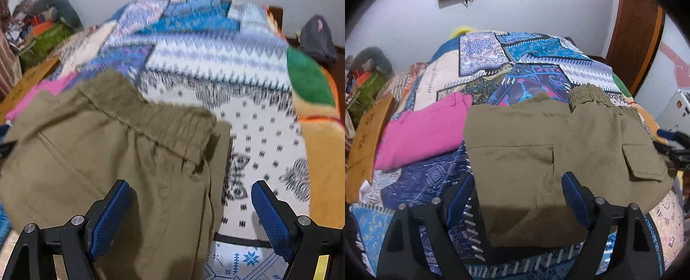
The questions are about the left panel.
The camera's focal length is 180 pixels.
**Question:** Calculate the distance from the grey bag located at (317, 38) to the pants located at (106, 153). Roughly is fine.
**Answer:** 1.49 metres

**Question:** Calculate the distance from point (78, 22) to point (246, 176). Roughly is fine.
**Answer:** 1.89 metres

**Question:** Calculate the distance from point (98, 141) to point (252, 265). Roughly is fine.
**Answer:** 0.16 metres

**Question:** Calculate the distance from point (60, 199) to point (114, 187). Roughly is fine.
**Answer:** 0.05 metres

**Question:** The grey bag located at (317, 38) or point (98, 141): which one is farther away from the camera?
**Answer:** the grey bag located at (317, 38)

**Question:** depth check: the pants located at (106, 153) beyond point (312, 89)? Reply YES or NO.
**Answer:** NO

